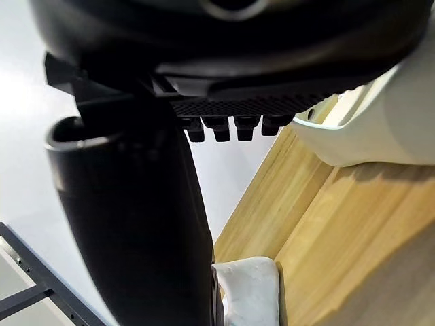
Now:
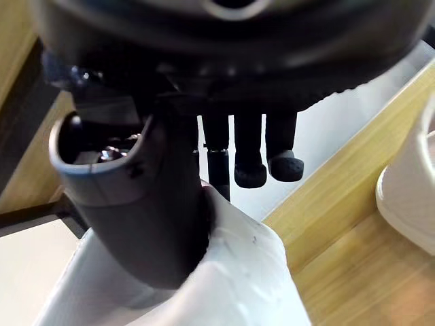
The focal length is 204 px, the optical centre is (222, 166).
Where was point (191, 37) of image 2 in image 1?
on the gripper
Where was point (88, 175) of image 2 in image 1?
on the gripper
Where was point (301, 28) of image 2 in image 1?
on the gripper
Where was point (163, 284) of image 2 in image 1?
out of view
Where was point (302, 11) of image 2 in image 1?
on the gripper
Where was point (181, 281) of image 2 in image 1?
out of view
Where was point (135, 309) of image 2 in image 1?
out of view
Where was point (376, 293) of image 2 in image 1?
out of view
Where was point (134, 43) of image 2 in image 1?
on the gripper
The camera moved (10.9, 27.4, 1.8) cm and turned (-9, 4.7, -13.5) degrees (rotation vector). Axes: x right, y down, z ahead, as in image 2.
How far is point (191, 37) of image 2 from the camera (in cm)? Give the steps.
In image 1: it moves with the camera, so can't triangulate
Estimated depth ≈ 4.4 cm
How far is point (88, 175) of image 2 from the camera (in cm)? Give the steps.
In image 1: it moves with the camera, so can't triangulate
Estimated depth ≈ 4.5 cm
